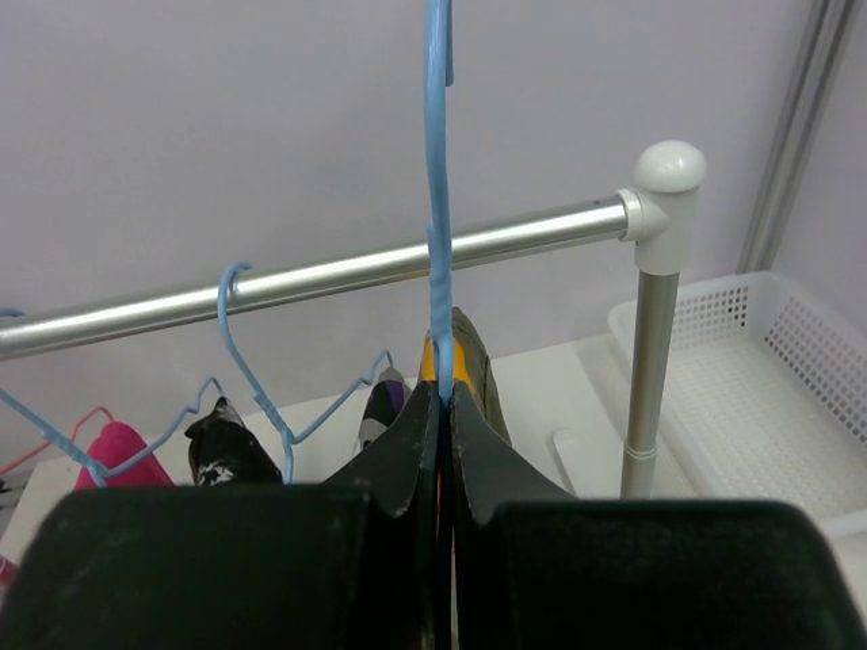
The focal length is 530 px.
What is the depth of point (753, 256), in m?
0.76
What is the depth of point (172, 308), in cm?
24.8
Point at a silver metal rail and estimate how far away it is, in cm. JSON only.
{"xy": [783, 186], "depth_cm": 67.5}
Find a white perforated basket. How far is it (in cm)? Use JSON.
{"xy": [766, 385], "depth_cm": 70.5}
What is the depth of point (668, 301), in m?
0.28
